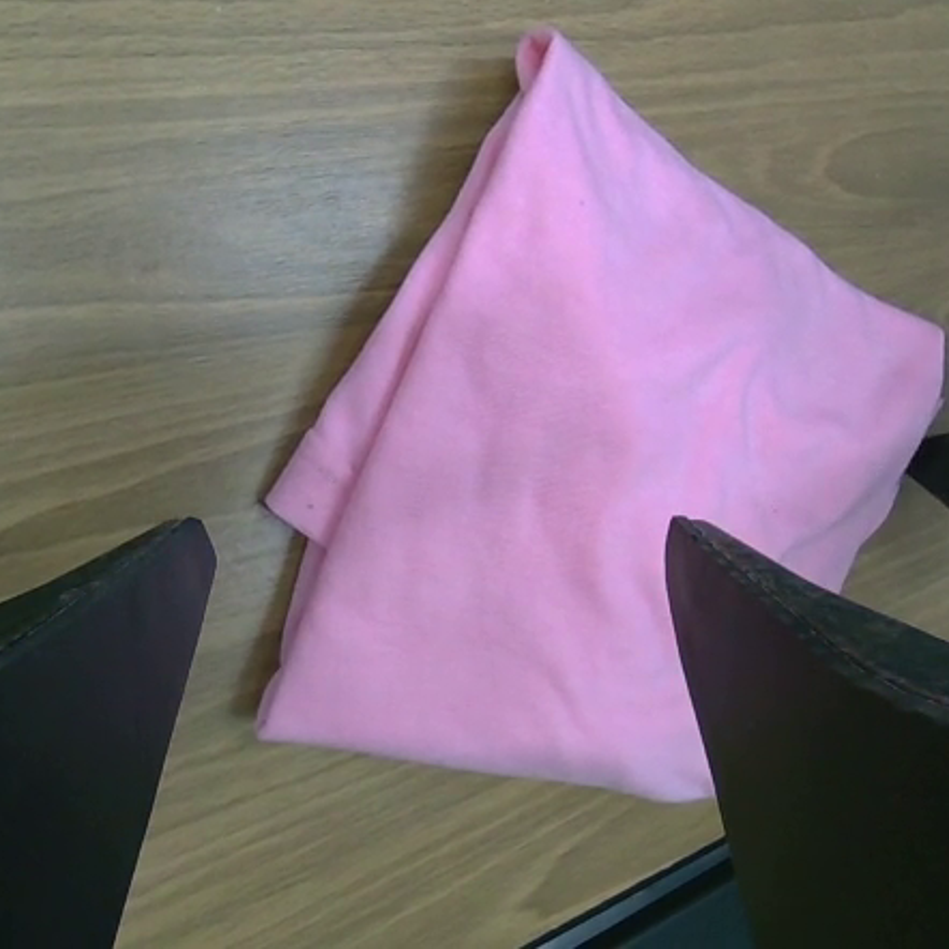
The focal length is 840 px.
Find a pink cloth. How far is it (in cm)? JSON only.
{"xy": [608, 353], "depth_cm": 24.4}
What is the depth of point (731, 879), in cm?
33.9
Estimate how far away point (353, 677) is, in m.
0.231
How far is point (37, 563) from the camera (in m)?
0.206
